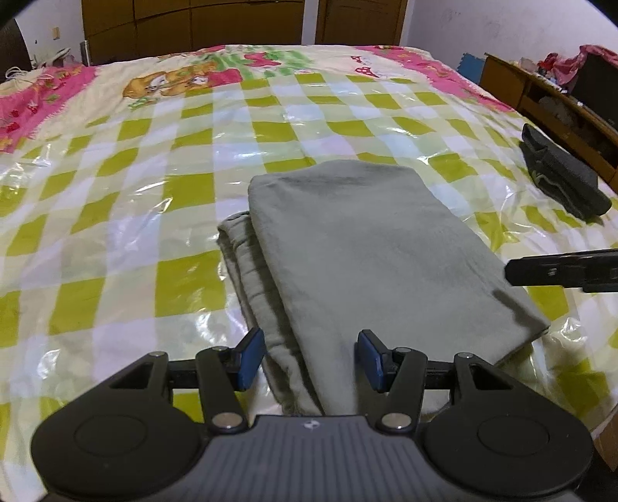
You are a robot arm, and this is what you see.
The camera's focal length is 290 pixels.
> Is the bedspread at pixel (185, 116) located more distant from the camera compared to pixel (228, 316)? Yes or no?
Yes
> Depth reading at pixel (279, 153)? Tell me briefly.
Estimated at 32.0 cm.
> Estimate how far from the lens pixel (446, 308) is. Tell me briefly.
It's 17.9 cm away.
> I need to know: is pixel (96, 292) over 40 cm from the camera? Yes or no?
No
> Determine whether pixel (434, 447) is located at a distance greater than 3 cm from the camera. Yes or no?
Yes
